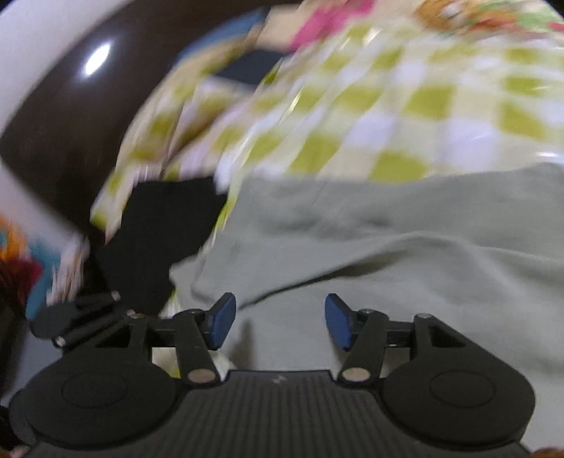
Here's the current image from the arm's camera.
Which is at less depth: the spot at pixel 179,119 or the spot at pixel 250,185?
the spot at pixel 250,185
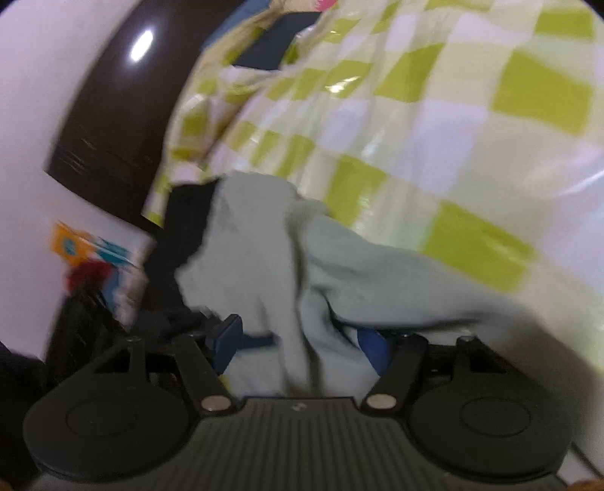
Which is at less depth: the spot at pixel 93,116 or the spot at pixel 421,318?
the spot at pixel 421,318
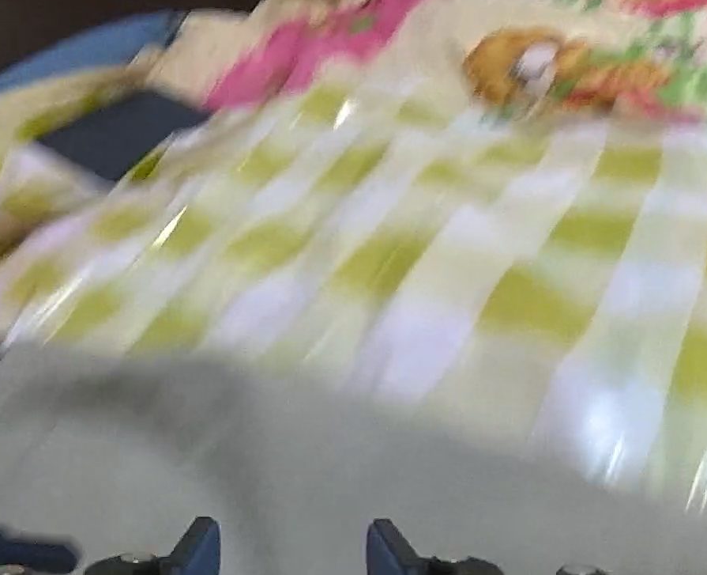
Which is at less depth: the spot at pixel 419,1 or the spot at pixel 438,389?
the spot at pixel 438,389
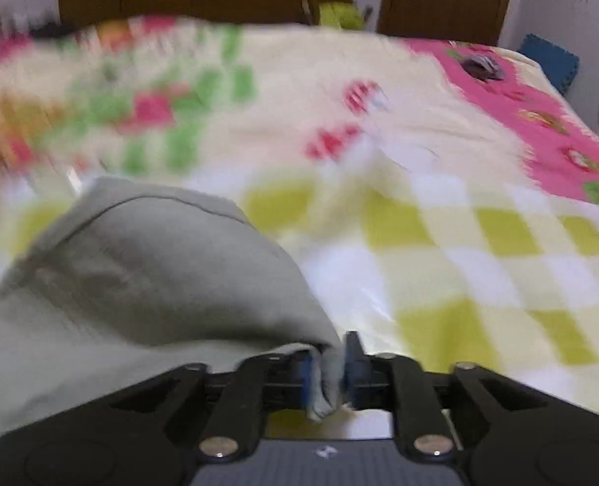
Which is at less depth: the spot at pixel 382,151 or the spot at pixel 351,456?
the spot at pixel 351,456
